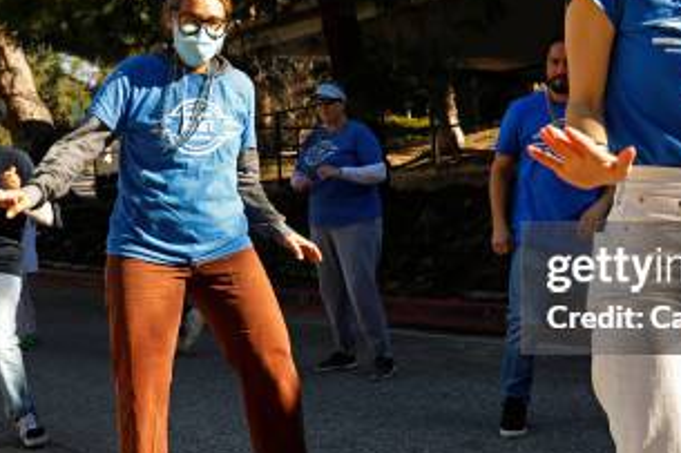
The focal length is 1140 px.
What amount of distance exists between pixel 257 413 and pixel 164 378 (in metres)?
0.36

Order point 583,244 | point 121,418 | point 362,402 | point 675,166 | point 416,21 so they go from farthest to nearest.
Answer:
point 416,21 → point 362,402 → point 583,244 → point 121,418 → point 675,166

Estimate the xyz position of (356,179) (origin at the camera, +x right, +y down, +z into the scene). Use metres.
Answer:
(0.09, -0.28, 6.87)

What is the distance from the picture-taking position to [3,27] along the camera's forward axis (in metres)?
13.9

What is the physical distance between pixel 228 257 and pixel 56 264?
42.7 feet

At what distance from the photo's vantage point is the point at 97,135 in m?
3.93

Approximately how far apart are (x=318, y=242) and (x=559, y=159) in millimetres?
5232

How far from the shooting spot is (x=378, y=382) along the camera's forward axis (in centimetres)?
687

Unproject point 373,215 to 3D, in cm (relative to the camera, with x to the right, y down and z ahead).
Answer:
(21, -7, 710)

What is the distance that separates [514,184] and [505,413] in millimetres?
1077

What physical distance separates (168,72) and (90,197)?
1751cm

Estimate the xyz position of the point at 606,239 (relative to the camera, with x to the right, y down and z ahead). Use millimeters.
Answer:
(526, 27, 2247)

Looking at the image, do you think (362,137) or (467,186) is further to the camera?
(467,186)

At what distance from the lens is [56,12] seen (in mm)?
12852

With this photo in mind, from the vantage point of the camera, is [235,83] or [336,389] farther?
[336,389]

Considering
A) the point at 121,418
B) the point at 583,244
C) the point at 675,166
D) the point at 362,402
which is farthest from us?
the point at 362,402

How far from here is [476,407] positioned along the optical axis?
604cm

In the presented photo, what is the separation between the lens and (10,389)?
214 inches

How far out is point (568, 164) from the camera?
82.7 inches

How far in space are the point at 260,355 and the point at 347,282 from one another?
9.96 feet

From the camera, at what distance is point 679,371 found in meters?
2.18

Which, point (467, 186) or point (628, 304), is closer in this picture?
point (628, 304)

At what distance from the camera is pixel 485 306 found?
9.17 metres
